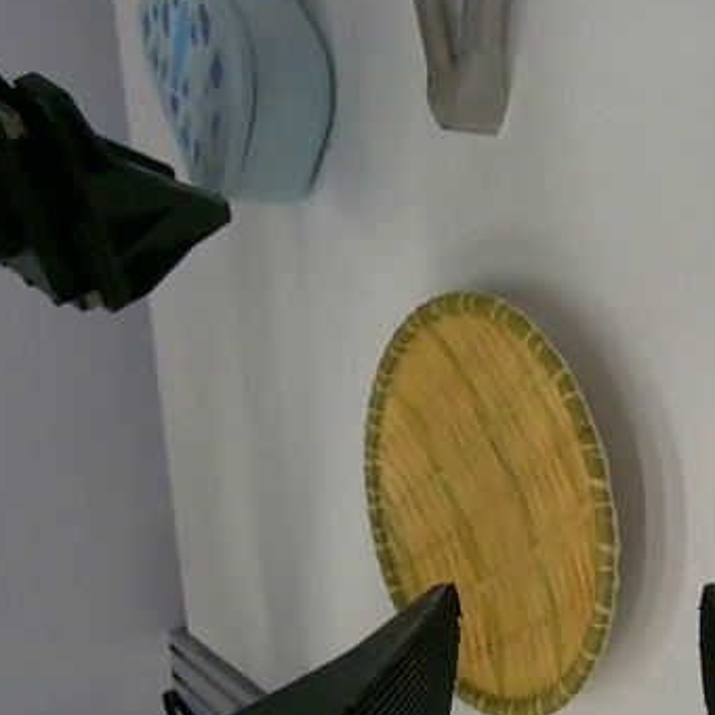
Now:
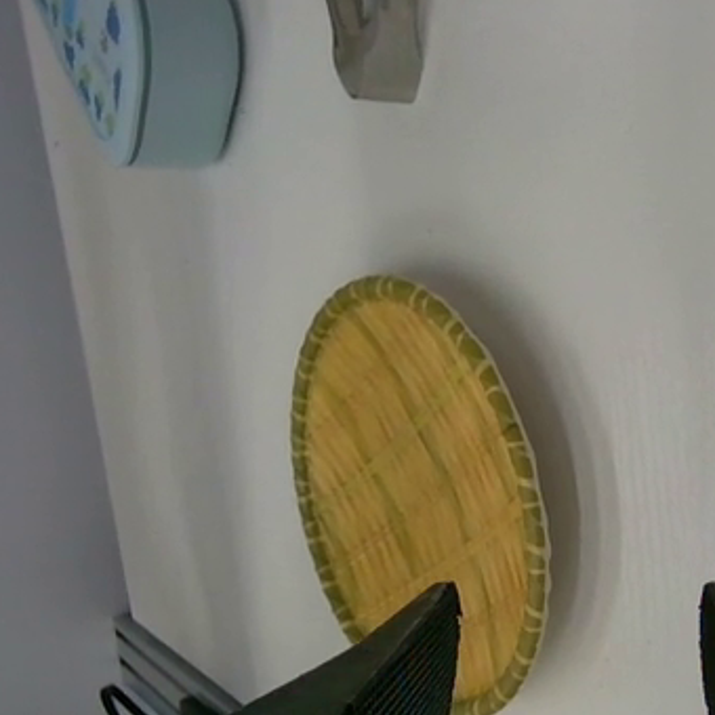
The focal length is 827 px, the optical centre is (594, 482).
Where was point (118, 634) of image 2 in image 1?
[172, 648]
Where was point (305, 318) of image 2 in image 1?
[386, 334]
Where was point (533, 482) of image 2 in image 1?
[605, 483]
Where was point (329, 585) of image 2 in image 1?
[394, 590]
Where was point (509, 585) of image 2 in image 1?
[576, 585]
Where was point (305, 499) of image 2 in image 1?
[375, 507]
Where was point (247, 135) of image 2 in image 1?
[334, 167]
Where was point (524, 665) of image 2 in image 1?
[590, 661]
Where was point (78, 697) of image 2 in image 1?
[133, 707]
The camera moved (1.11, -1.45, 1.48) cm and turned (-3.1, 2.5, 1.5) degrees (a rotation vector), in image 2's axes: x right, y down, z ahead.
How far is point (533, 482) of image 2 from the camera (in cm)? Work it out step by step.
In image 1: (605, 483)
Lens distortion: small
Corrected for the turn = (605, 483) rotated by (3.1, -2.5, -1.5) degrees = (568, 438)
Disparity in y = 438 - 482 = -44 px
Pixels from centre = 438 - 482 = -44 px
Depth = (focal length * move down - pixels from centre * move ahead) / disparity = (827 * (-1.45) - (-44) * 1.48) / (-44) = (-1199.15 - (-65.12)) / (-44) = -1134.03 / (-44) = 25.8 cm
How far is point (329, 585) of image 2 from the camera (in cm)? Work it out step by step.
In image 1: (394, 590)
Lens distortion: small
Corrected for the turn = (394, 590) rotated by (3.1, -2.5, -1.5) degrees = (359, 551)
Disparity in y = 551 - 585 = -34 px
Pixels from centre = 551 - 482 = 69 px
Depth = (focal length * move down - pixels from centre * move ahead) / disparity = (827 * (-1.45) - 69 * 1.48) / (-34) = (-1199.15 - 102.12) / (-34) = -1301.27 / (-34) = 38.3 cm
